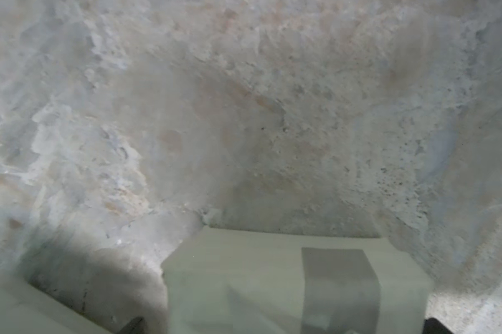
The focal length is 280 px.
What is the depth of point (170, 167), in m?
0.11
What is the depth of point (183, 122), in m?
0.11
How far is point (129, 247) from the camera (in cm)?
11.3
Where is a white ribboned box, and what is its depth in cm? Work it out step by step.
Location: (296, 316)
Endpoints: (169, 327), (422, 327)
Size in the image = 422 − 169 = 253 px
Actual size ≈ 6.8 cm
Distance = focal length × actual size ÷ size in the image = 280 × 6.8 ÷ 253 = 7.5 cm
